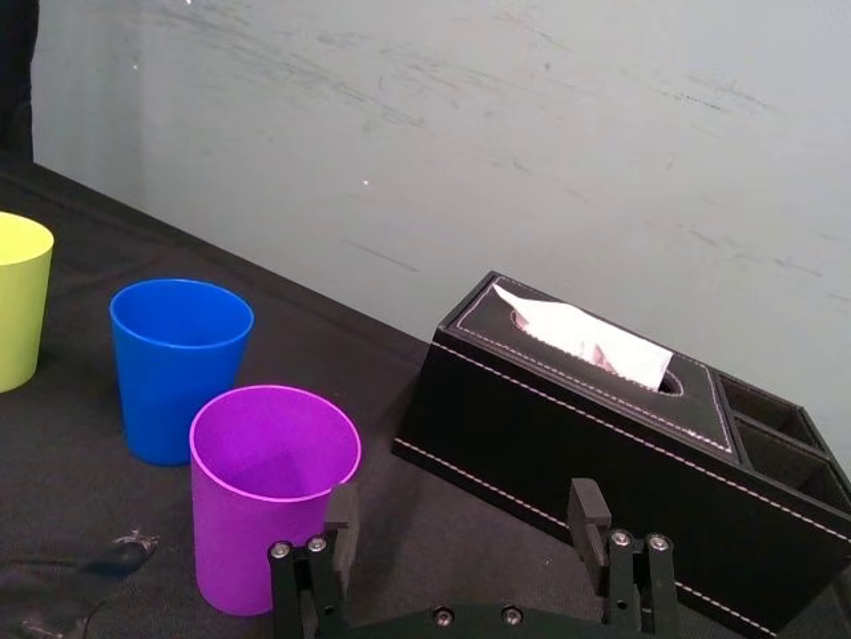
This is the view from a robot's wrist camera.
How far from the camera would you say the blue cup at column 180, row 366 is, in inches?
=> The blue cup at column 180, row 366 sits about 9.1 inches away.
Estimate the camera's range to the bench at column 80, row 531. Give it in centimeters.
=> Depth: 22.7 centimeters.
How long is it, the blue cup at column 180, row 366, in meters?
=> 0.096 meters end to end.
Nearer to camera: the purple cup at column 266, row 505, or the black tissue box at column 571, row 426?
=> That would be the purple cup.
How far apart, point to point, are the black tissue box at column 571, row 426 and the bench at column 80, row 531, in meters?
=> About 0.238 meters, straight-line.
